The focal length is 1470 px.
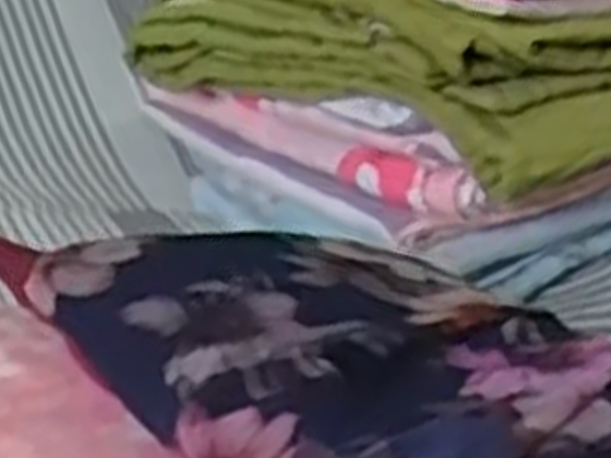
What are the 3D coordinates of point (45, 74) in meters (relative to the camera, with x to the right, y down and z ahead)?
(-0.265, -0.157, 1.515)

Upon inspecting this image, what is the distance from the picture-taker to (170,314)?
1.991 feet

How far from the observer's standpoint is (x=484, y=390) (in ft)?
1.862

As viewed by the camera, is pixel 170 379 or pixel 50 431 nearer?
pixel 170 379

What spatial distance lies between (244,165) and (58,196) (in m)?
0.196

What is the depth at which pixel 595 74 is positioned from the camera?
111.3cm

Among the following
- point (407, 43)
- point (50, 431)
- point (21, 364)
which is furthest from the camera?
point (407, 43)

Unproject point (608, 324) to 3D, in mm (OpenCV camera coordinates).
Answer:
(249, 78, 1198)

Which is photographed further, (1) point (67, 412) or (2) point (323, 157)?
(2) point (323, 157)

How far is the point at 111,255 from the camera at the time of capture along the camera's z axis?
64.5cm

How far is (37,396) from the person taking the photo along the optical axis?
664mm

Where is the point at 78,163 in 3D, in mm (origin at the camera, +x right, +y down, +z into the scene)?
(-221, -64, 1447)

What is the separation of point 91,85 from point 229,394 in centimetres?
99.9

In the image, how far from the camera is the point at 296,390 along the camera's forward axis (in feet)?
1.886

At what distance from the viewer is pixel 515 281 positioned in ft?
3.795

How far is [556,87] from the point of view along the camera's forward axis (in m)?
1.098

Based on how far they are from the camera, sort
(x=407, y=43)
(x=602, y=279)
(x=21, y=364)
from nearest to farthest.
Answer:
(x=21, y=364) < (x=407, y=43) < (x=602, y=279)

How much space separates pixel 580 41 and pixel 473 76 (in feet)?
0.332

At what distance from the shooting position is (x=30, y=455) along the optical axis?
1.995ft

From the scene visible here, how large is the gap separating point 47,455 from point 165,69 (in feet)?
2.493

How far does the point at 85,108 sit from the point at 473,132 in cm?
55.6

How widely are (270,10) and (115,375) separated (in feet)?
2.222
